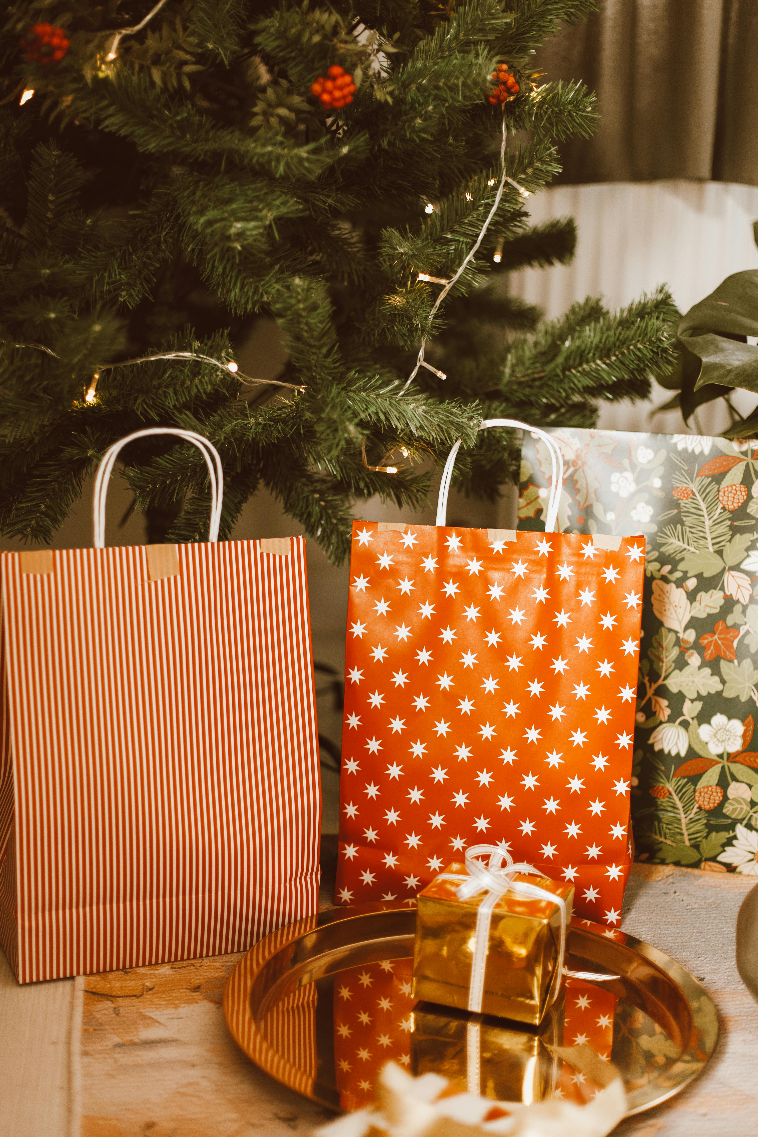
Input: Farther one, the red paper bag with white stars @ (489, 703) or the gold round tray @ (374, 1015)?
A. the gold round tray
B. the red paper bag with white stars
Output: B.
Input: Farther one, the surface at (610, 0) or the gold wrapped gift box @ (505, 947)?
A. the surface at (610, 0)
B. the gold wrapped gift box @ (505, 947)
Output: A.
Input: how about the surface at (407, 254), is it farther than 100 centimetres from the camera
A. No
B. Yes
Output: A.
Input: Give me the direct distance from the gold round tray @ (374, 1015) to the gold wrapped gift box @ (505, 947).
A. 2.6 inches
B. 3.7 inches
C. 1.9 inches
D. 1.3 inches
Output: B.
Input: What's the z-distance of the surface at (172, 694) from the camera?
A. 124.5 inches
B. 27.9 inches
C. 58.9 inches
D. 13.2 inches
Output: B.
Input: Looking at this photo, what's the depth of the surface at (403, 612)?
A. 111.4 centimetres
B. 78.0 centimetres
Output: B.
